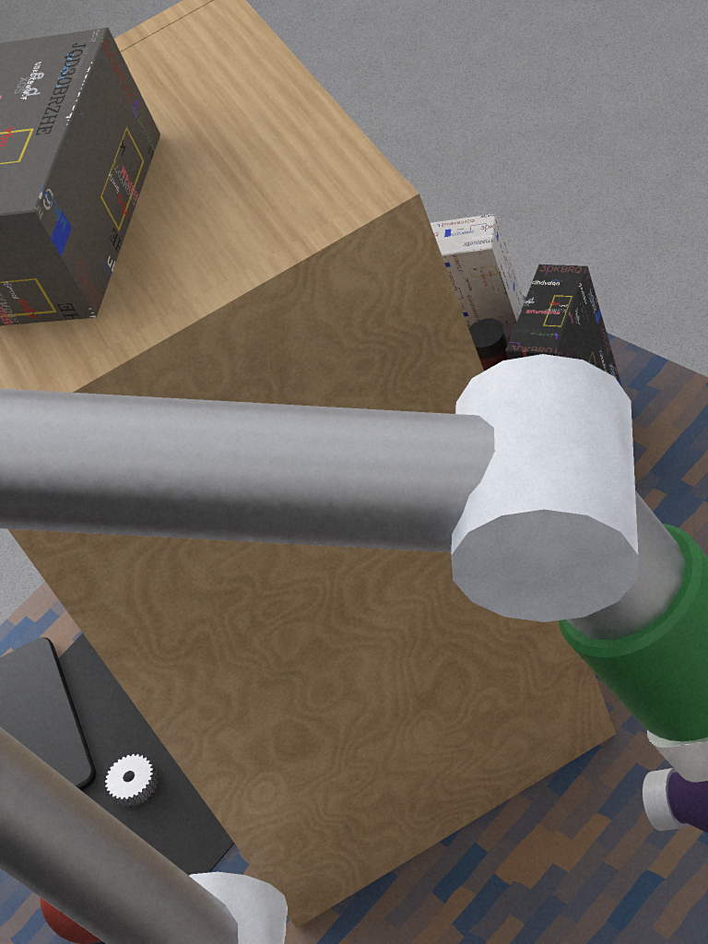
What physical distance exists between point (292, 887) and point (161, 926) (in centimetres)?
23.6

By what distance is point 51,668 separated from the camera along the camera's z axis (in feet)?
4.821

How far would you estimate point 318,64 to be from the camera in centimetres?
305.6

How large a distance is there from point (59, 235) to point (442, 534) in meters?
0.278

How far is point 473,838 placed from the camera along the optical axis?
4.164 ft

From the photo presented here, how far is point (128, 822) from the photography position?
4.469 feet

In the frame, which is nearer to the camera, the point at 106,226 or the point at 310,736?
the point at 106,226

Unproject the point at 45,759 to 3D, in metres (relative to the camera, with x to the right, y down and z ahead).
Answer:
(-0.239, 0.223, 1.413)

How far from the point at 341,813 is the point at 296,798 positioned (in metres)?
0.045

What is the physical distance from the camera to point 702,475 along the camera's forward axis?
1409mm

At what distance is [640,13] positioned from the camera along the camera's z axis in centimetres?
288.7

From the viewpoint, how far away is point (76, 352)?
90.8 centimetres

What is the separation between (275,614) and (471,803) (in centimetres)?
28.5

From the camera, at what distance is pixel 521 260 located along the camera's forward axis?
8.573ft

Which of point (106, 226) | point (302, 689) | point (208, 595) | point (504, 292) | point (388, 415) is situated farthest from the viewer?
point (504, 292)

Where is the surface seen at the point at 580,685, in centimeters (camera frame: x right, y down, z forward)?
(15.3, 14.4, 123.0)

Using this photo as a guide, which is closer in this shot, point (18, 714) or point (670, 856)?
point (670, 856)

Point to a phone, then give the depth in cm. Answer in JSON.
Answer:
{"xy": [43, 711], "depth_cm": 144.4}
